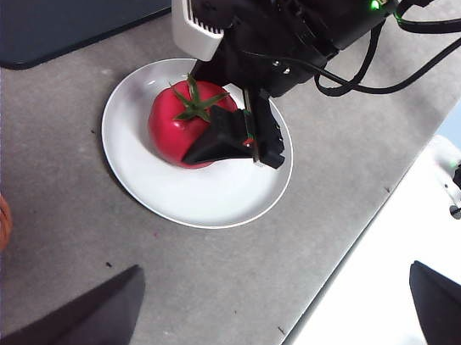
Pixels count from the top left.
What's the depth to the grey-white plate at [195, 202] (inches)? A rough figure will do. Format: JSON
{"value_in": 14}
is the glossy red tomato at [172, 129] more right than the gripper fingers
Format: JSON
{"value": false}
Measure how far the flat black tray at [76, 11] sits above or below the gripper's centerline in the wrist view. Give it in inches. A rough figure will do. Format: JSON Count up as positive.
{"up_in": 4}
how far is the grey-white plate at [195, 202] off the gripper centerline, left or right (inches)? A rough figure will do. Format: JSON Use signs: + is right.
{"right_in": -3}
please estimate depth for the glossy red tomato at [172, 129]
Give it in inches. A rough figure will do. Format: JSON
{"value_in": 13}
